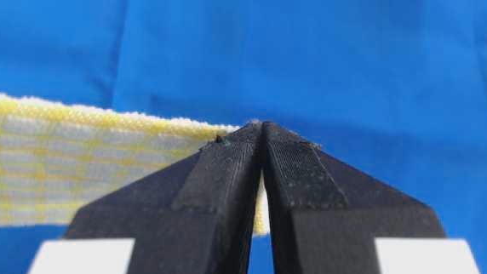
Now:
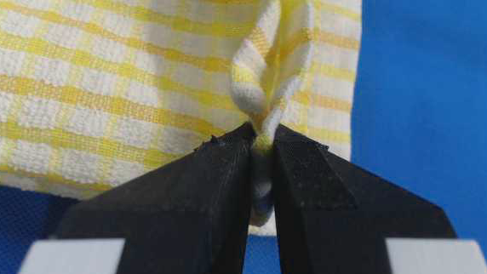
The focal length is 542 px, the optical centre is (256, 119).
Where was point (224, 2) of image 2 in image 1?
out of view
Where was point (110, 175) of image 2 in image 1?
out of view
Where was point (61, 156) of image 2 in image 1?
out of view
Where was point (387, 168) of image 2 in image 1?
out of view
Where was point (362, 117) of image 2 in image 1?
out of view
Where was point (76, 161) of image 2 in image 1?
out of view
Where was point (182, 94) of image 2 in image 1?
out of view
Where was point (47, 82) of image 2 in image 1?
out of view
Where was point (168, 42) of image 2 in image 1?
out of view
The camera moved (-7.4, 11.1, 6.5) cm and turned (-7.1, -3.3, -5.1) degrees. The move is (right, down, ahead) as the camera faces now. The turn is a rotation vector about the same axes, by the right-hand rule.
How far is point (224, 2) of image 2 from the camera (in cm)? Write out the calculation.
Match in image 1: out of view, so can't triangulate
Depth ≈ 19.1 cm
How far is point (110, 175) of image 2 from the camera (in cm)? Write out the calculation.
Match in image 1: out of view, so can't triangulate
Depth ≈ 17.4 cm
